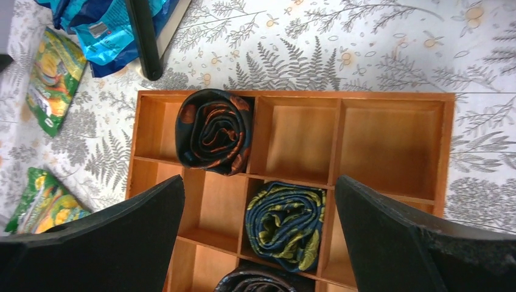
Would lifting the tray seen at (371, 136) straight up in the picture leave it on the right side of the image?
yes

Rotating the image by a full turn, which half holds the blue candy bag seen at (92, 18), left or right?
left

